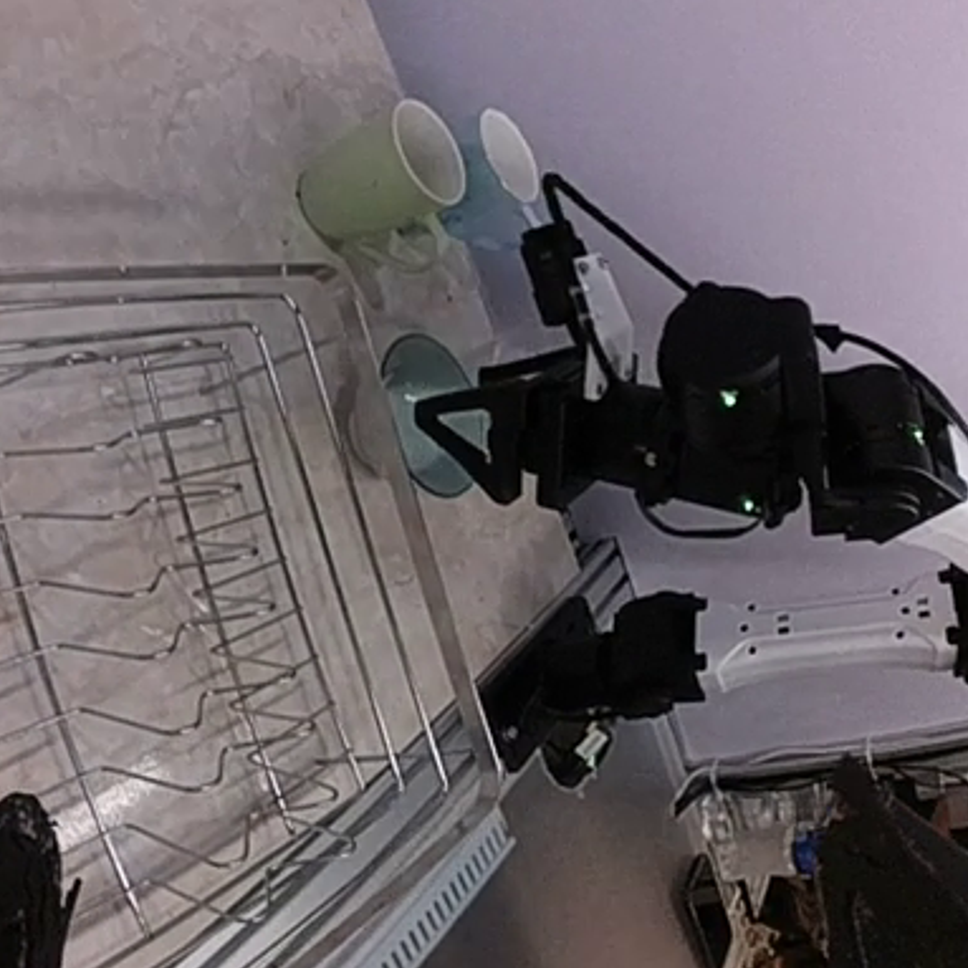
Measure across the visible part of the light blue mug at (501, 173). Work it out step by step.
Real span ≈ 10.7 cm
Edge pixels: (480, 248), (516, 124)
Apparent span = sqrt((516 - 480)^2 + (248 - 124)^2) = 129 px
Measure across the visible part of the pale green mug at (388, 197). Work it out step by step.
Real span ≈ 11.9 cm
Edge pixels: (337, 248), (452, 134)
Apparent span = sqrt((452 - 337)^2 + (248 - 134)^2) = 162 px
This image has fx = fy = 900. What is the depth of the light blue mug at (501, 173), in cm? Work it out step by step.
Distance = focal length * real span / apparent span = 900 * 10.7 / 129 = 74.7 cm
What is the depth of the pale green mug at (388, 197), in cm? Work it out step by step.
Distance = focal length * real span / apparent span = 900 * 11.9 / 162 = 66.1 cm
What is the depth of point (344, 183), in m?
0.611
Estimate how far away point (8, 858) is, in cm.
8.2
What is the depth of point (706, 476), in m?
0.432
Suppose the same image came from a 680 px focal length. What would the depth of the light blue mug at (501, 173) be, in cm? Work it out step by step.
Distance = focal length * real span / apparent span = 680 * 10.7 / 129 = 56.4 cm
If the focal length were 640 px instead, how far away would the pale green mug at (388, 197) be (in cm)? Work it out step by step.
Distance = focal length * real span / apparent span = 640 * 11.9 / 162 = 47.0 cm
